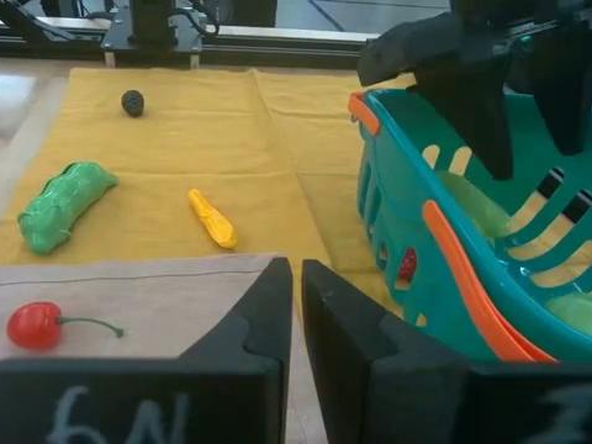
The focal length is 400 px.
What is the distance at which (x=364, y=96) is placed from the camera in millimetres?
267

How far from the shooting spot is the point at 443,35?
0.219 meters

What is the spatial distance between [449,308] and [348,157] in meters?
0.219

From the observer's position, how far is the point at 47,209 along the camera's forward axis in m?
0.240

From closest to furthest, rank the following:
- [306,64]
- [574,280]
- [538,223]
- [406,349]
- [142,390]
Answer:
[142,390] → [406,349] → [574,280] → [538,223] → [306,64]

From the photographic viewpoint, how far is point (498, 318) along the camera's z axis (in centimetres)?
14.1

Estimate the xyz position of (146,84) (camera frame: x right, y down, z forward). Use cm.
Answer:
(-17.3, -15.9, 44.7)

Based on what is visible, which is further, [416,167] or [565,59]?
[565,59]

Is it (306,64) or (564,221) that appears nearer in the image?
(564,221)

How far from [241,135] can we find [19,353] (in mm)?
265

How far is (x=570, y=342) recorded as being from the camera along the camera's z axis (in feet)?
0.455

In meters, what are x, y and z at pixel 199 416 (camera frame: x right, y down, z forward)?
(-0.009, 0.017, 0.035)

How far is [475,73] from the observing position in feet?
0.742

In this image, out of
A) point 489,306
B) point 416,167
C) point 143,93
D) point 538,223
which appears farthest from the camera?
point 143,93

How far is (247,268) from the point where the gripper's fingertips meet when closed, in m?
0.152

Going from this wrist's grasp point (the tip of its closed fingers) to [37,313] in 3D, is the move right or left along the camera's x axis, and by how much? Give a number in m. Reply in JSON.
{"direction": "left", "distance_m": 0.131}

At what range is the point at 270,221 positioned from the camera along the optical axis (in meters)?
0.298

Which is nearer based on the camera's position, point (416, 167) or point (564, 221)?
point (416, 167)

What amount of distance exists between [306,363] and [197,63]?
0.422m

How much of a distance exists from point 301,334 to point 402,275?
6.7cm

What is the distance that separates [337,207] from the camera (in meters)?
0.322

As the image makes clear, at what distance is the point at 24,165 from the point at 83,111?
0.333 ft

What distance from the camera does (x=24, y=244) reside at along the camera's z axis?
0.243 m

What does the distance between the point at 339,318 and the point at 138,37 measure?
1.723 ft

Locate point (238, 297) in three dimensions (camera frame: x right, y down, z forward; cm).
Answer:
(-3.5, 4.6, 24.1)

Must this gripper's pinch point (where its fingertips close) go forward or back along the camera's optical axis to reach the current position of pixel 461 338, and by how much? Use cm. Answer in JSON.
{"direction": "forward", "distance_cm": 7.6}

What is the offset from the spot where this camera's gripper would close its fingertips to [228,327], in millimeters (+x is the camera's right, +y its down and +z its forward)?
(-11, 0, -41)
